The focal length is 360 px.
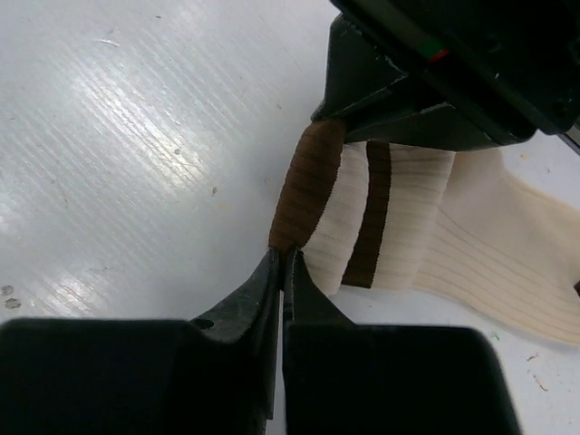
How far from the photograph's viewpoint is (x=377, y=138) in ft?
0.435

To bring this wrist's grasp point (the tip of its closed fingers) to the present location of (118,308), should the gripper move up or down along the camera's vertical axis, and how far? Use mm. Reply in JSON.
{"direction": "down", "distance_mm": 18}

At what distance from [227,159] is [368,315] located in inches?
3.94

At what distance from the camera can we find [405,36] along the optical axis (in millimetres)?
77

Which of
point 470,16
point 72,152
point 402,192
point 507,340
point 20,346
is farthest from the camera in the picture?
point 507,340

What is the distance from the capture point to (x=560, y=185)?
22.4 cm

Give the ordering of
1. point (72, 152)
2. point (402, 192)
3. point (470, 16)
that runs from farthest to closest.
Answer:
point (402, 192) → point (72, 152) → point (470, 16)

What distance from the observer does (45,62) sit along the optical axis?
139mm

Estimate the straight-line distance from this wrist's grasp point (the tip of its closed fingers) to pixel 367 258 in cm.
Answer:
3.8

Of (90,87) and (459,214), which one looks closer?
(90,87)

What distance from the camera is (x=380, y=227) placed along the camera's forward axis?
0.533 ft

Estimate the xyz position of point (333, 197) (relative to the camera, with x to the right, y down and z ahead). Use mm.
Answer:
(15, -8, 149)

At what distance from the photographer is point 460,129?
0.095m

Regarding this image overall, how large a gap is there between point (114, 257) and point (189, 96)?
0.247 ft

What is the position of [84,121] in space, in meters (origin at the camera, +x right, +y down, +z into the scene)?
(-0.085, -0.038, 0.142)

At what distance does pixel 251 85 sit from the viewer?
0.166 meters

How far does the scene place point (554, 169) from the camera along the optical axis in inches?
8.80

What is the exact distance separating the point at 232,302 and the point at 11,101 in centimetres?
12.1

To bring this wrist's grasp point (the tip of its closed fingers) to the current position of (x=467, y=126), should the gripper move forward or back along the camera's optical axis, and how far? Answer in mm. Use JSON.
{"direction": "back", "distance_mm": 57}

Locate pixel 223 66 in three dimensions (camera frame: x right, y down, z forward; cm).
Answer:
(-3.4, -6.8, 16.2)

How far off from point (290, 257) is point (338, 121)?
5.7cm

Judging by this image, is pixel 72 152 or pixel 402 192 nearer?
pixel 72 152

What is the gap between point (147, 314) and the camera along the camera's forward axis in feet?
0.468

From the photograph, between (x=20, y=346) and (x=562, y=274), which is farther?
(x=562, y=274)

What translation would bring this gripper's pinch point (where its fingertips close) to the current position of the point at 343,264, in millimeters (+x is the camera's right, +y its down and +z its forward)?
(25, 2, 3)

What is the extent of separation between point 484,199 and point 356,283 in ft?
0.283

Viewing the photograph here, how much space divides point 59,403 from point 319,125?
128mm
